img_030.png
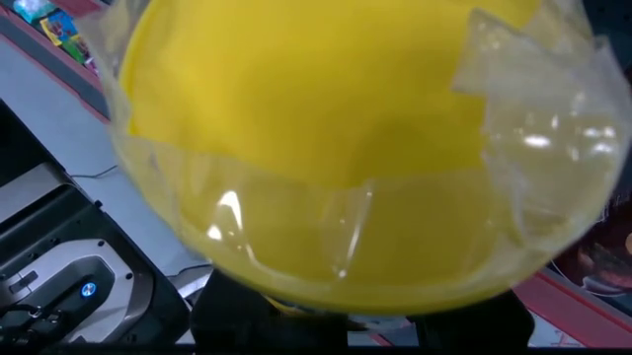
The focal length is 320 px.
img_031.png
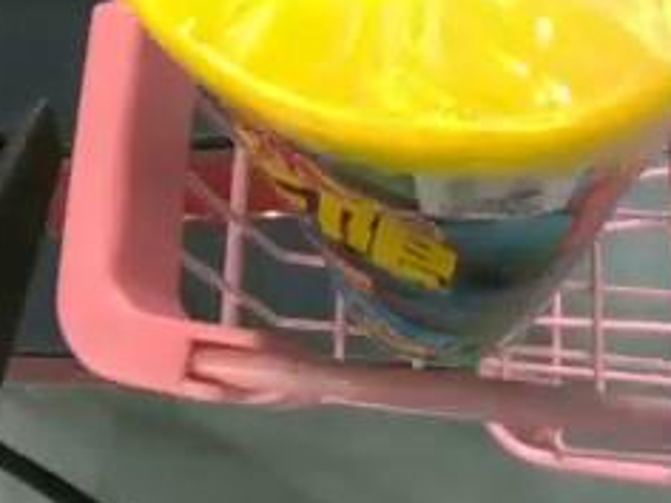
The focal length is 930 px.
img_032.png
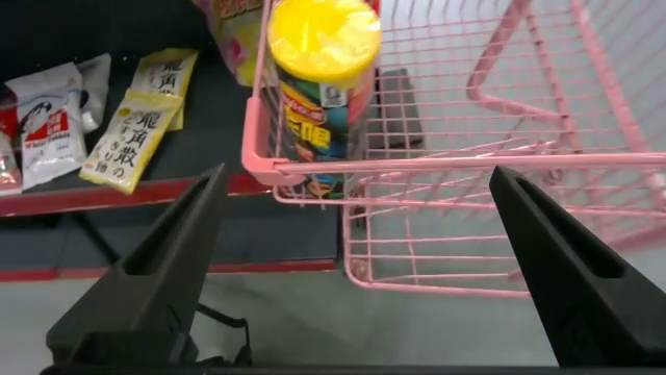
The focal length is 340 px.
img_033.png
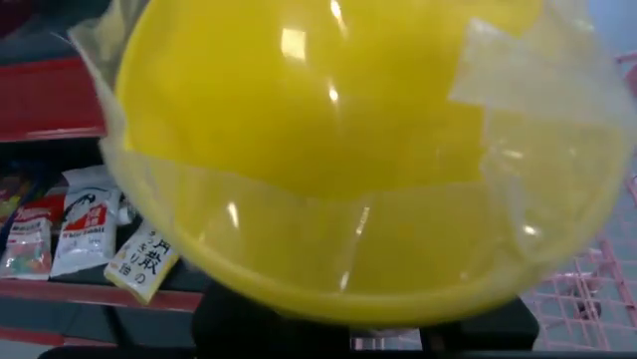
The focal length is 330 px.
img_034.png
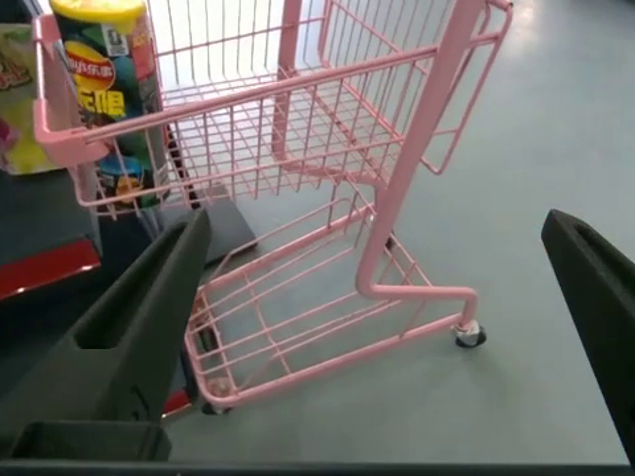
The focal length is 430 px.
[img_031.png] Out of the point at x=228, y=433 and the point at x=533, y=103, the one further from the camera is the point at x=228, y=433.
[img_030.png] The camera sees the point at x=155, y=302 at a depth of 0.378 m.
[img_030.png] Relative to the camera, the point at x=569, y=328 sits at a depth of 0.242 m.
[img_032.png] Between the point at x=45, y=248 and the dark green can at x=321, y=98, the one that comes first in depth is the dark green can at x=321, y=98.
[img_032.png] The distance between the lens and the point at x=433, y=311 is 0.889 m.
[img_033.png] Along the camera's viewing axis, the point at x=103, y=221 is 0.608 m out.
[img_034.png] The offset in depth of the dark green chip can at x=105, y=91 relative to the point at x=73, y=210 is -0.245 m.
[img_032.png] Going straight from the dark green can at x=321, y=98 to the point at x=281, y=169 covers 0.080 m.
